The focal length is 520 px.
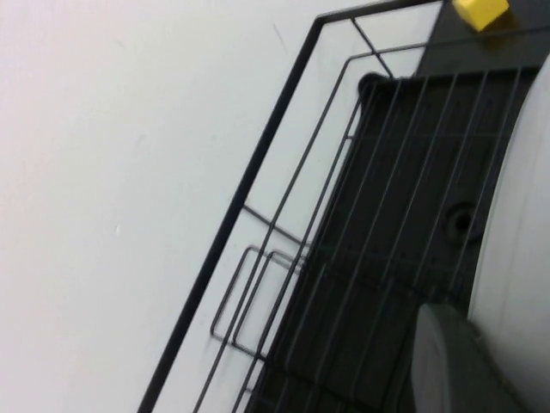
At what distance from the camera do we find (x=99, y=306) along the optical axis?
1.367ft

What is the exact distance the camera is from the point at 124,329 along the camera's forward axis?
0.434 m

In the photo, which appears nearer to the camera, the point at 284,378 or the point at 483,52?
the point at 284,378

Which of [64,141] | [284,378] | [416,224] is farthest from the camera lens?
[416,224]

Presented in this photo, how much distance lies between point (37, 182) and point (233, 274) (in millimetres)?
211

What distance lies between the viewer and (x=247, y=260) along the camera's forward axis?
526 mm

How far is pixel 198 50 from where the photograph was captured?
44.3 cm

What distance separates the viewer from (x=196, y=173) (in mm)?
461

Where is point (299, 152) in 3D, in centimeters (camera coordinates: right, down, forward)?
(3.0, -6.5, 55.0)

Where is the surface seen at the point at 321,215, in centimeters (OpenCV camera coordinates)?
(5.7, 0.2, 58.4)

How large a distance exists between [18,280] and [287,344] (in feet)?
1.106

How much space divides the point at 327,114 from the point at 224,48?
0.159 meters

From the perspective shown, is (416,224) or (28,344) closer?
(28,344)

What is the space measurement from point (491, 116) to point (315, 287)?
9.38 inches

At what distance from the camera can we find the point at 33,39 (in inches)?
13.75

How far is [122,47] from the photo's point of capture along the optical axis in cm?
39.5

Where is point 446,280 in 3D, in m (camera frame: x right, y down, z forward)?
(0.153, 0.059, 0.457)

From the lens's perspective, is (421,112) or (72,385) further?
(421,112)

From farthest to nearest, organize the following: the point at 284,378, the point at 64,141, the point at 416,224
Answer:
the point at 416,224 > the point at 64,141 > the point at 284,378

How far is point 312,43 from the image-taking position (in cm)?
53.1

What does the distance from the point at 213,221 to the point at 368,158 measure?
0.659 ft

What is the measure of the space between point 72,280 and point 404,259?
0.292 m

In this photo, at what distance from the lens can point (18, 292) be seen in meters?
0.374
